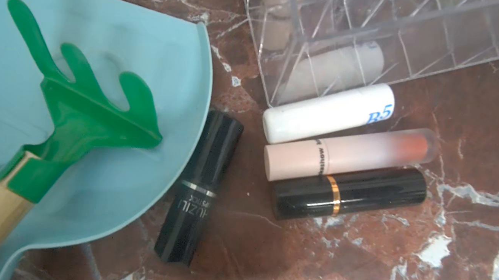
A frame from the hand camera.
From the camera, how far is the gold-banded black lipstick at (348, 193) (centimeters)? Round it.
13 centimeters
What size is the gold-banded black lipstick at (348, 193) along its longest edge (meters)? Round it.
0.08 meters
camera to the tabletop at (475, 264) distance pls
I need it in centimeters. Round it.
15 centimeters
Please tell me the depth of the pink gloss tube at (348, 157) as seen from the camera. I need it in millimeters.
134 millimeters
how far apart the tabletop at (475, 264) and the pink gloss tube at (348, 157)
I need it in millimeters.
101 millimeters
